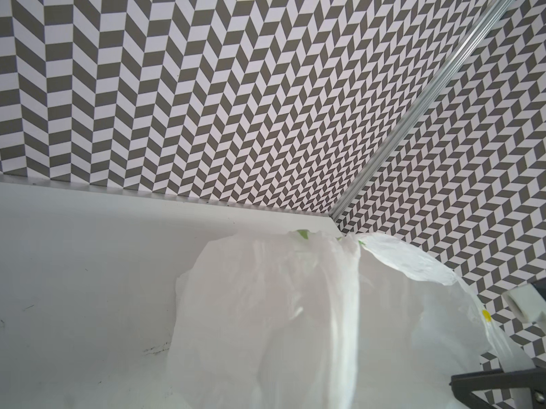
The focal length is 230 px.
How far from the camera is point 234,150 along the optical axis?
0.518 m

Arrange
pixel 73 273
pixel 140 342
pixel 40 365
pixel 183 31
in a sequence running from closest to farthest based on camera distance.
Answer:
1. pixel 40 365
2. pixel 140 342
3. pixel 73 273
4. pixel 183 31

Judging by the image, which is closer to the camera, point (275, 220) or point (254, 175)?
point (254, 175)

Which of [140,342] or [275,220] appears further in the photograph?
[275,220]

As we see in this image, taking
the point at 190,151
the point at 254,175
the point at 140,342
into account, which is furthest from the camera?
the point at 254,175

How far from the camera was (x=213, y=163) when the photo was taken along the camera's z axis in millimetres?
519

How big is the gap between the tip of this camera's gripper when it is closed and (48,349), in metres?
0.318

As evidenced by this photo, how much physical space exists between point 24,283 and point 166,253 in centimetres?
16.4

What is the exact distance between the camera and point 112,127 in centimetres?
39.8

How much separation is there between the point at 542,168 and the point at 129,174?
85.5 centimetres

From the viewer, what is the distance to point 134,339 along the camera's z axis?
302 millimetres

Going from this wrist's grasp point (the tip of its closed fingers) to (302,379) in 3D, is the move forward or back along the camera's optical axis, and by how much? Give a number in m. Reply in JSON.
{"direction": "back", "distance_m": 0.021}

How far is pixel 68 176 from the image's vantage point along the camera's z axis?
1.374 feet

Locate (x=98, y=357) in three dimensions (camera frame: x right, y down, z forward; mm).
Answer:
(-204, 168, 274)

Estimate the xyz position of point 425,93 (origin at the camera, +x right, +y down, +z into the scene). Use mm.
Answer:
(431, -294, 633)

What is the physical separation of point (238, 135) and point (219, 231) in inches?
7.82

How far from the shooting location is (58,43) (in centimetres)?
31.7

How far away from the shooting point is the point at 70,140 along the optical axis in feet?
1.267

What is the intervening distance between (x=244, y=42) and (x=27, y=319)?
44.9cm

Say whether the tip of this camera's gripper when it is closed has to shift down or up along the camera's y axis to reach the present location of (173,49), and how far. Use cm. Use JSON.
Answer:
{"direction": "up", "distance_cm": 26.8}

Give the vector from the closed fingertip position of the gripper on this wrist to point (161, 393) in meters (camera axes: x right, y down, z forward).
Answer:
(-0.142, 0.158, 0.185)

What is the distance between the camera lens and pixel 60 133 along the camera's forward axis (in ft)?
1.231

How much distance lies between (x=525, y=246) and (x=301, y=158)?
1.796 ft

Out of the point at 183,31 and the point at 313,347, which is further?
the point at 183,31

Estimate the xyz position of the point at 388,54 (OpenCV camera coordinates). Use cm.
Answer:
(26.1, -31.3, 51.4)

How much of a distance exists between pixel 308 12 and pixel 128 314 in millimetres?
519

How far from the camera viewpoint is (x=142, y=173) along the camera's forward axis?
0.467 m
